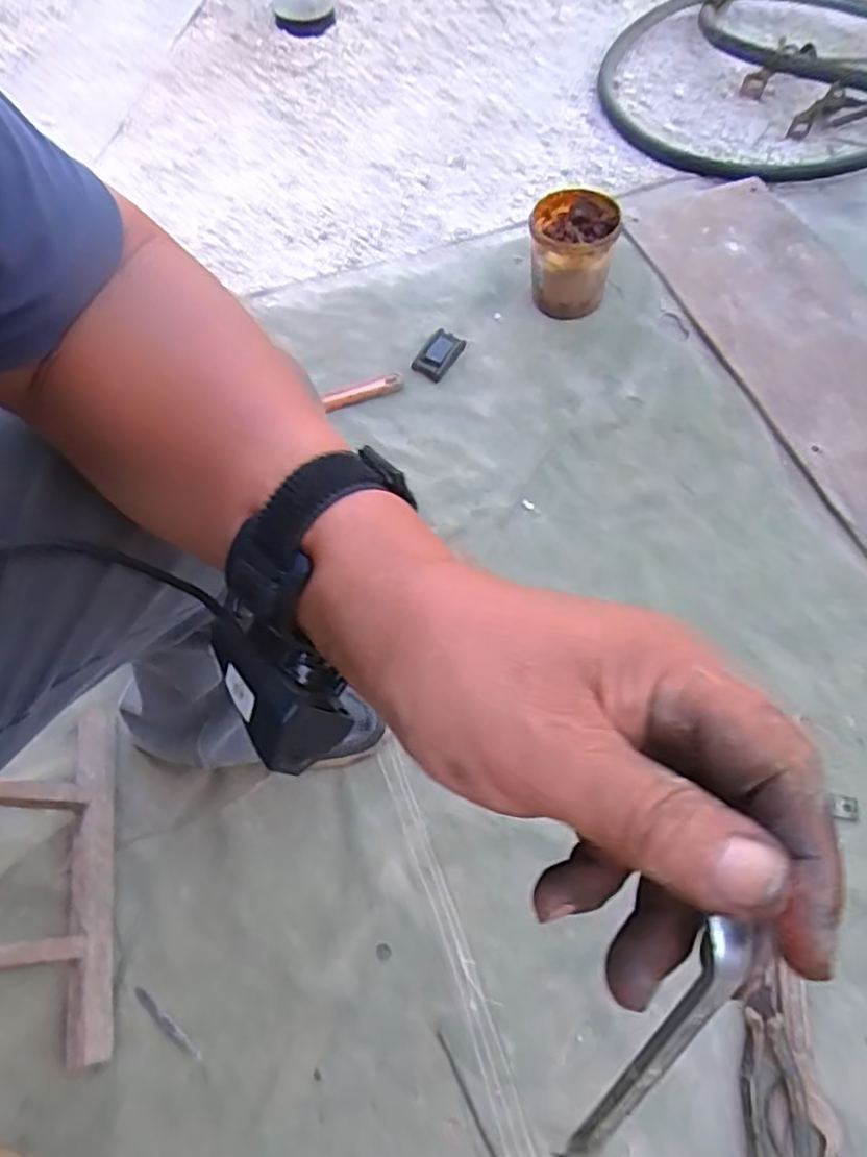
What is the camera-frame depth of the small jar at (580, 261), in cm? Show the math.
Edge pixels: (575, 188), (575, 320)
Physical size across the line of sight ≈ 19.2 cm
Size in the image = 320 − 188 = 132 px
Focal length ≈ 690 px
Distance = focal length × physical size ÷ size in the image = 690 × 19.2 ÷ 132 = 100.4 cm
